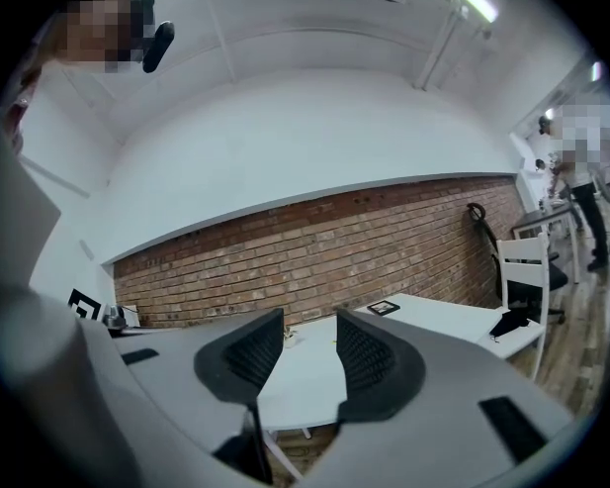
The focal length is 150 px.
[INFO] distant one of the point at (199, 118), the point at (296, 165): The point at (199, 118)
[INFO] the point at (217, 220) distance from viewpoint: 0.797 metres
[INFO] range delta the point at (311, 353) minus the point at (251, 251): -0.407 metres
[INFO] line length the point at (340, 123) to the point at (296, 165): 0.515 metres
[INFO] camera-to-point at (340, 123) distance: 0.871 metres
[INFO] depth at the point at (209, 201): 0.771 metres
